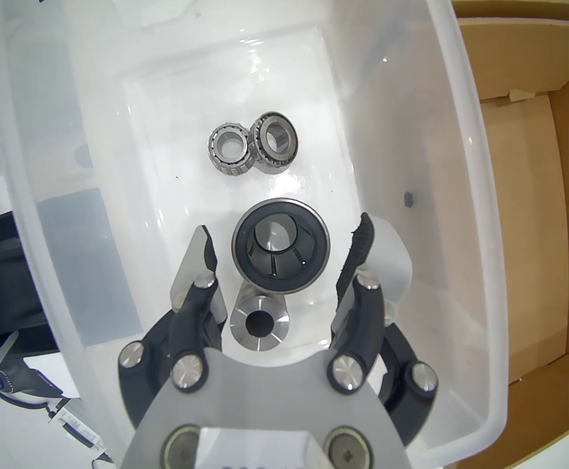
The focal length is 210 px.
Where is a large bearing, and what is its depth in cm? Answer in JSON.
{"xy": [228, 147], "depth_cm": 16.4}
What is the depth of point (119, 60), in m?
0.155
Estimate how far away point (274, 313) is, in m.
0.131
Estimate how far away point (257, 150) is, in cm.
14.8
